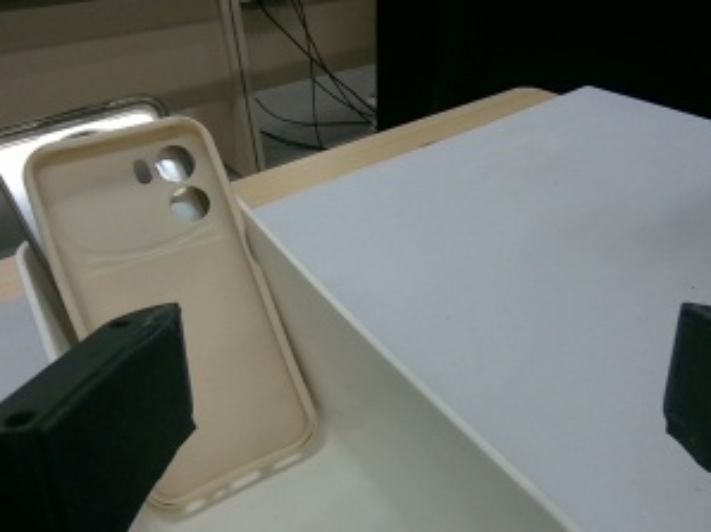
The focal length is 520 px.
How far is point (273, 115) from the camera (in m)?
2.18
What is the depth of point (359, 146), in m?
0.58
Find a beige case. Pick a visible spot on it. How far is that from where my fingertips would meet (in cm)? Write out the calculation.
Where the fingertips would meet: pixel (430, 321), depth ≈ 11.4 cm
Beige case: pixel (134, 256), depth ≈ 24.2 cm
Ahead = object depth − fingertip depth = 24.2 − 11.4 = 12.8 cm
Right of the fingertips ≈ -12.7 cm
Down from the fingertips ≈ -2.2 cm
Straight-line distance = √(ahead² + right² + down²) = √(12.8² + (-12.7)² + (-2.2)²) = 18.2 cm
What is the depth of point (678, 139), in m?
0.53
